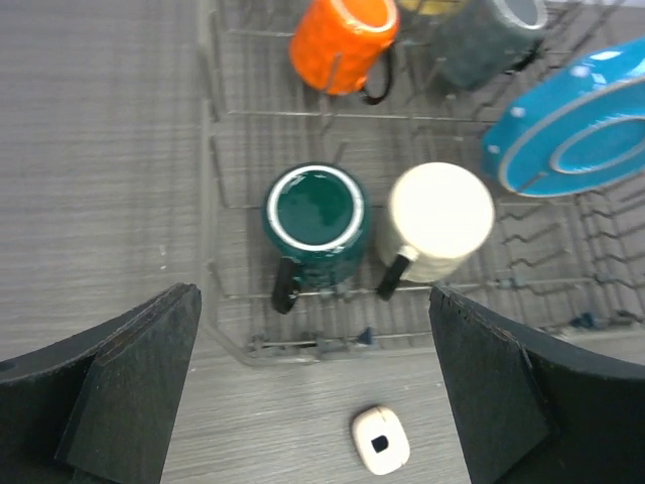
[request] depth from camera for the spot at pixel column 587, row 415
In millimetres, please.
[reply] 62 millimetres
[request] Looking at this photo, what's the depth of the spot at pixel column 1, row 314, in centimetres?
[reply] 34.5 centimetres
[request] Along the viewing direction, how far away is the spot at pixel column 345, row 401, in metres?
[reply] 0.374 metres
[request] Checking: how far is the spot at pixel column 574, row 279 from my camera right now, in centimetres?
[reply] 45.5 centimetres
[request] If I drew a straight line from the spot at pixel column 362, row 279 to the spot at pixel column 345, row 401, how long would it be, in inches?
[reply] 4.7 inches
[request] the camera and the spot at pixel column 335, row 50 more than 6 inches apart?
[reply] yes
